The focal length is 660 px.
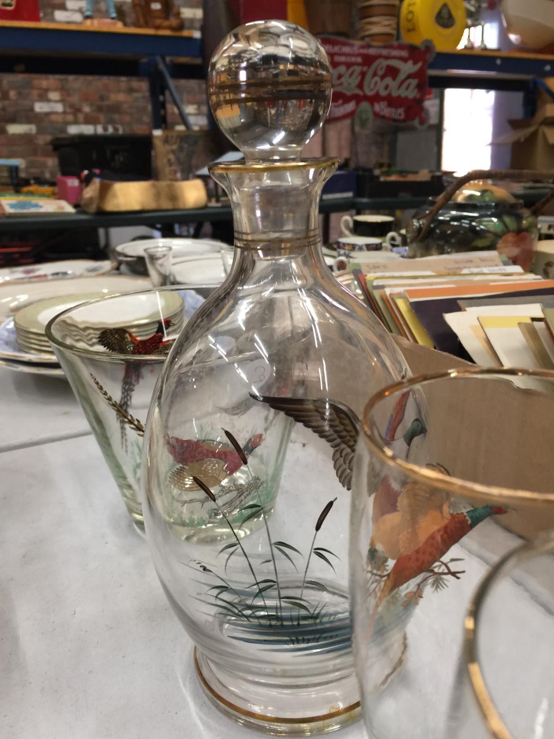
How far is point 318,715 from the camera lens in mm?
233

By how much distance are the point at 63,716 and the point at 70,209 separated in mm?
1535

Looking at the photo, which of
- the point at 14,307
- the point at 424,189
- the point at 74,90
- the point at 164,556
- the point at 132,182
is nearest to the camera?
the point at 164,556

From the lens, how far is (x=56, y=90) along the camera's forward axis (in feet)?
10.2

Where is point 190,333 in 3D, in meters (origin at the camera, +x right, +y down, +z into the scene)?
(-0.03, -0.01, 0.24)

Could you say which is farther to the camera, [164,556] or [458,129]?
[458,129]

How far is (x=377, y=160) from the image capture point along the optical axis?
236 centimetres

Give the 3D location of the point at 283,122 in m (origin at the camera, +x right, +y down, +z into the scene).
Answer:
(0.00, -0.08, 0.22)

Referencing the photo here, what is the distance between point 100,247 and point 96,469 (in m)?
2.14

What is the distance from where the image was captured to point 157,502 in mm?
232

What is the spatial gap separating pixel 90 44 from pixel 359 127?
83 centimetres

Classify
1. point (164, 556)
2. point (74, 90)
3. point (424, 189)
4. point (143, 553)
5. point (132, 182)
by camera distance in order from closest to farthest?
point (164, 556), point (143, 553), point (132, 182), point (424, 189), point (74, 90)

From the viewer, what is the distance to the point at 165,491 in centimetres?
23

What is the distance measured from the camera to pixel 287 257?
232mm

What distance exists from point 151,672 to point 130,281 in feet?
1.94

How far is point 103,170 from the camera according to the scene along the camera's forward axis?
204cm

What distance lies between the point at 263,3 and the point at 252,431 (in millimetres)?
1821

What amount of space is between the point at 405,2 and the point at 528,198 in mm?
769

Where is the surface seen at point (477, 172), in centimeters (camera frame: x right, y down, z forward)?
(23, -23, 77)

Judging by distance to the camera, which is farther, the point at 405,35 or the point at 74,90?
the point at 74,90

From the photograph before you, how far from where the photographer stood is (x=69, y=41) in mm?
1571

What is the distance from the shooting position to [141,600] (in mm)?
310

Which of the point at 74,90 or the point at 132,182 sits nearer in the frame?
the point at 132,182
